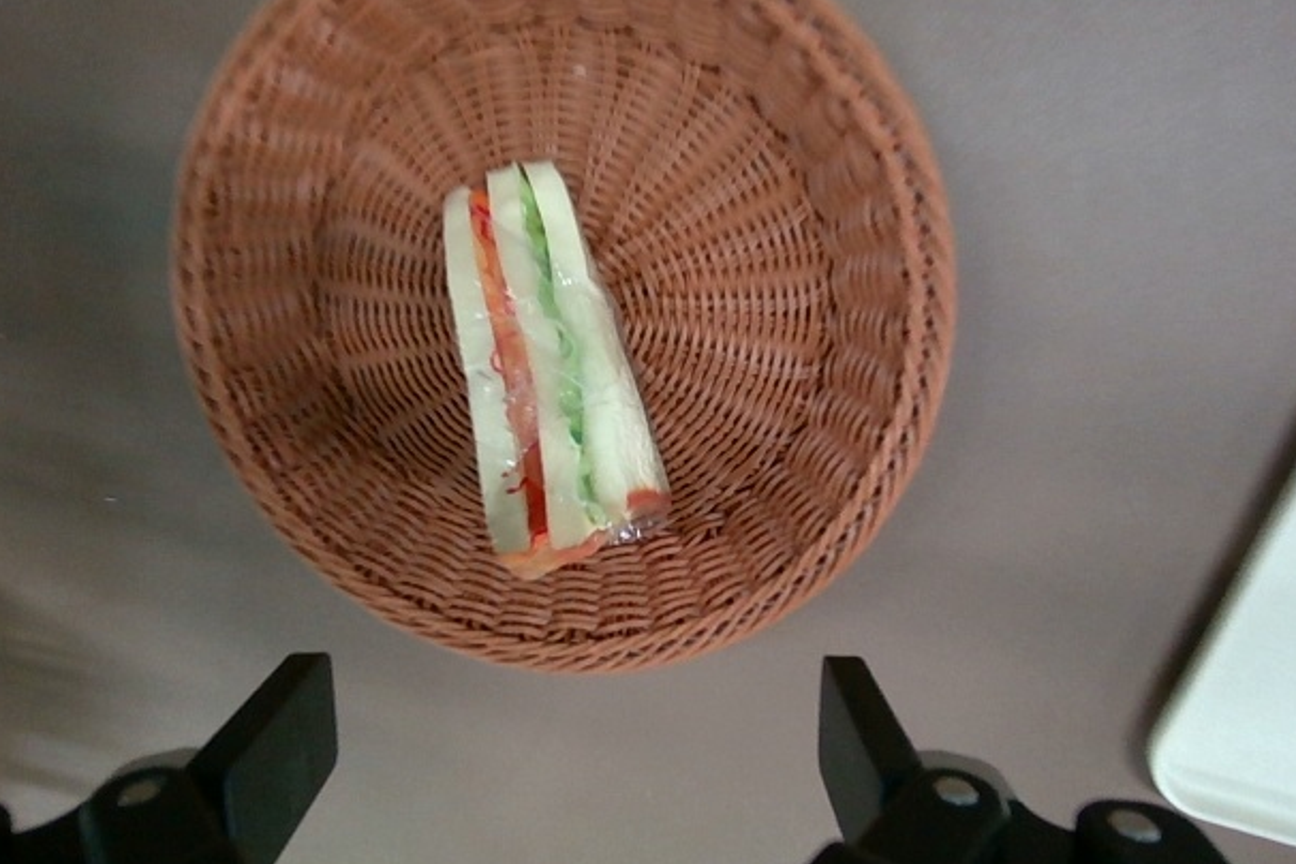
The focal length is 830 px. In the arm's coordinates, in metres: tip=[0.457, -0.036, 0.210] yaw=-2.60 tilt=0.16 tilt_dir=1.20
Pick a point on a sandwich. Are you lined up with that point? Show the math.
Sandwich: pixel (544, 381)
Spot straight below the gripper: (644, 486)
Gap right in the image ≈ -0.033 m
Gap up in the image ≈ 0.030 m
Image right, in the arm's axes = (cos(yaw), sin(yaw)) = (cos(-2.60), sin(-2.60)) = (-0.857, -0.516)
Image up, in the arm's axes = (-sin(yaw), cos(yaw)) = (0.516, -0.857)
Move = gap right · image right + gap up · image up = -0.033 · (-0.857, -0.516) + 0.030 · (0.516, -0.857) = (0.044, -0.009) m
Goal = tip + move = (0.457, -0.036) + (0.044, -0.009) = (0.501, -0.045) m
Distance to move = √(0.044² + (-0.009)²) = 0.045 m
Lined up (within 0.02 m)? 0.045 ≥ 0.02, so no
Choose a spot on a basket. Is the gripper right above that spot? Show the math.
Basket: pixel (811, 306)
Spot straight below the gripper: (644, 486)
Gap right in the image ≈ 0.056 m
Gap up in the image ≈ 0.043 m
Image right, in the arm's axes = (cos(yaw), sin(yaw)) = (cos(-2.60), sin(-2.60)) = (-0.857, -0.516)
Image up, in the arm's axes = (-sin(yaw), cos(yaw)) = (0.516, -0.857)
Move = gap right · image right + gap up · image up = 0.056 · (-0.857, -0.516) + 0.043 · (0.516, -0.857) = (-0.026, -0.066) m
Goal = tip + move = (0.457, -0.036) + (-0.026, -0.066) = (0.431, -0.102) m
Distance to move = √((-0.026)² + (-0.066)²) = 0.071 m
Lined up (within 0.02 m)? 0.071 ≥ 0.02, so no
